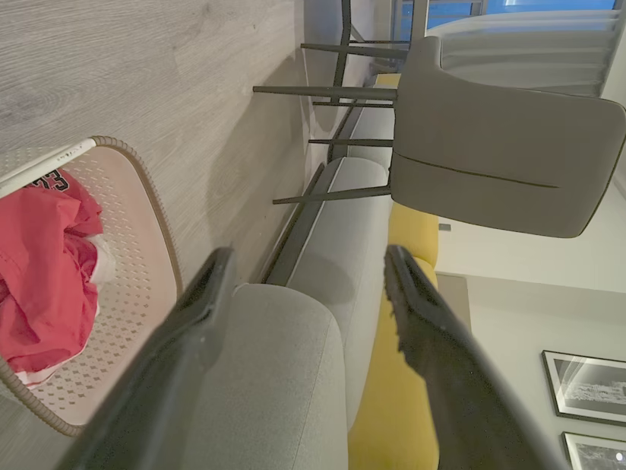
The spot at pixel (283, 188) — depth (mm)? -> 1364 millimetres
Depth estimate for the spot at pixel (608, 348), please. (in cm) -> 235.8 centimetres
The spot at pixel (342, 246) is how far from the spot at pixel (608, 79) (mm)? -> 3380 millimetres
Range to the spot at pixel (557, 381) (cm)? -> 222.7 centimetres
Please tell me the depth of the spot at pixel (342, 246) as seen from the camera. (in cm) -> 131.5 centimetres
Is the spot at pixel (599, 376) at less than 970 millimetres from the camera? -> Nope
